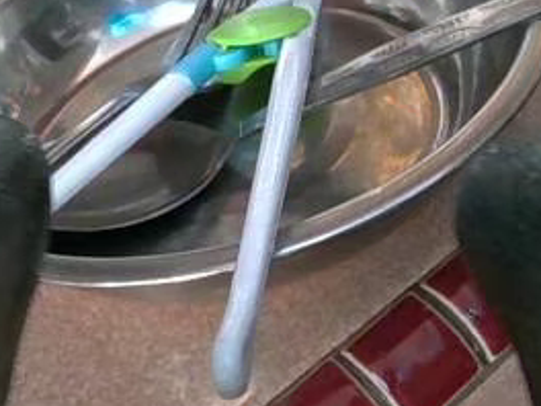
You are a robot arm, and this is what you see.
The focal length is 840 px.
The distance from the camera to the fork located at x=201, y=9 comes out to 9.1 inches.
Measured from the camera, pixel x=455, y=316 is 6.2 inches away.
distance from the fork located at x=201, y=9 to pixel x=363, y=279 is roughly 4.2 inches
